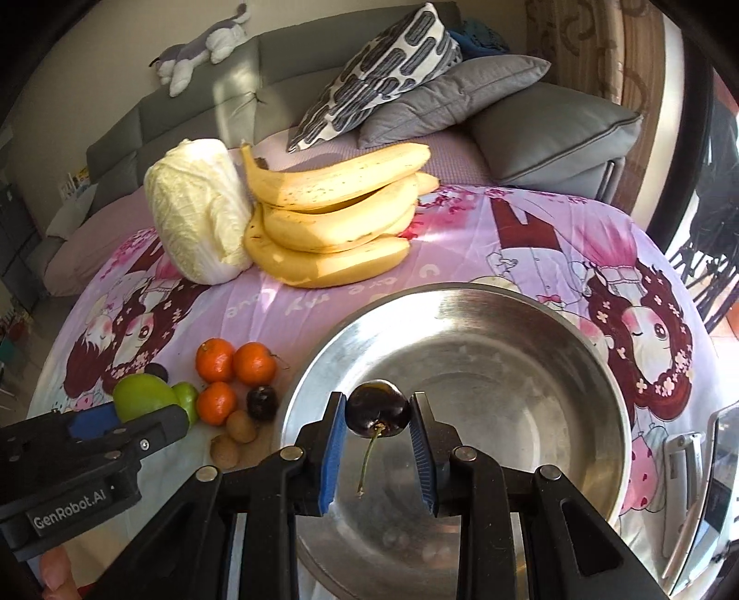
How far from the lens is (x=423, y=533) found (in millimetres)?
141

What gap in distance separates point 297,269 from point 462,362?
172 mm

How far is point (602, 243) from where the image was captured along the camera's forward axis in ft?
0.860

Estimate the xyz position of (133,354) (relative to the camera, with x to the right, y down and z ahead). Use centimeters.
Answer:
(-30.0, 3.6, 25.7)

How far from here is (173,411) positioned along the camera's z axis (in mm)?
116

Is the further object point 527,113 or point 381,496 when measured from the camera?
point 527,113

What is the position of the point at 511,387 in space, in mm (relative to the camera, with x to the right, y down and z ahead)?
(101, 45, 190)

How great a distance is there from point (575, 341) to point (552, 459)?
86mm

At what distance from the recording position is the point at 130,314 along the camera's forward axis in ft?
0.966

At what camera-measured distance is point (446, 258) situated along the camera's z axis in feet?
0.911

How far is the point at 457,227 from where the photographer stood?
0.306 m

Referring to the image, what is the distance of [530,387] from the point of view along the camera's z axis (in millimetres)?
185

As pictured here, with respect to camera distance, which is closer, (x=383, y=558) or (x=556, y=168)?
(x=383, y=558)

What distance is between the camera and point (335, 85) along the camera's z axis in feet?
1.318

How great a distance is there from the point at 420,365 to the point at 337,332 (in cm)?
6.6

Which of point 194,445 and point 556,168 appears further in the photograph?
point 556,168

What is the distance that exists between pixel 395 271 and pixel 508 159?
295mm
